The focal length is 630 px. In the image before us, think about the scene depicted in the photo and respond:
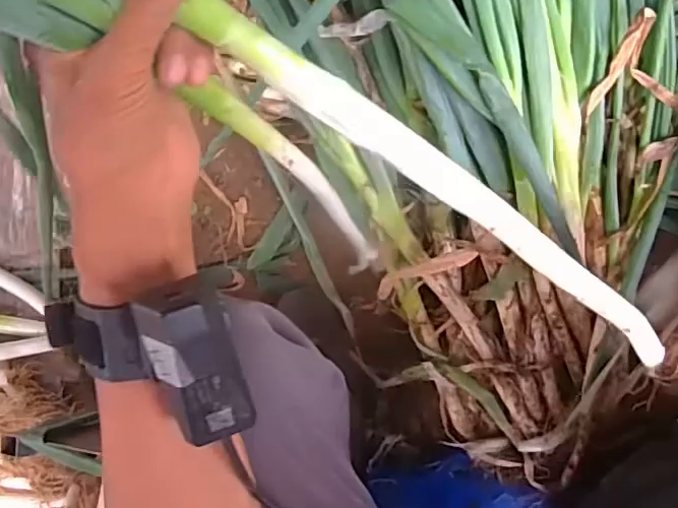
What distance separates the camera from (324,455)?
35.6 centimetres

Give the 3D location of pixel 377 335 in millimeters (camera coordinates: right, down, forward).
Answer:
(50, 107, 824)

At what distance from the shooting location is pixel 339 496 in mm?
352

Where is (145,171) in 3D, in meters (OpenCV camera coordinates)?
(-0.079, -0.033, 0.245)

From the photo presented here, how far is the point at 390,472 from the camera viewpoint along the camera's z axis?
74.3 cm

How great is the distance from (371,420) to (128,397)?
552 millimetres

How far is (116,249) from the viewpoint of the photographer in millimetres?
248

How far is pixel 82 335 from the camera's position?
0.26 m

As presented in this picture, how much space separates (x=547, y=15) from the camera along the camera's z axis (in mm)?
568

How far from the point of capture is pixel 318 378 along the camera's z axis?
0.39 meters

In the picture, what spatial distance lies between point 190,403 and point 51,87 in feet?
0.46

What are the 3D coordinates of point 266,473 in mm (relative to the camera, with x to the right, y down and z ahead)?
(-38, 122, 330)

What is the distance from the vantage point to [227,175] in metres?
0.90

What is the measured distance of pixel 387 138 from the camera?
28.8 centimetres
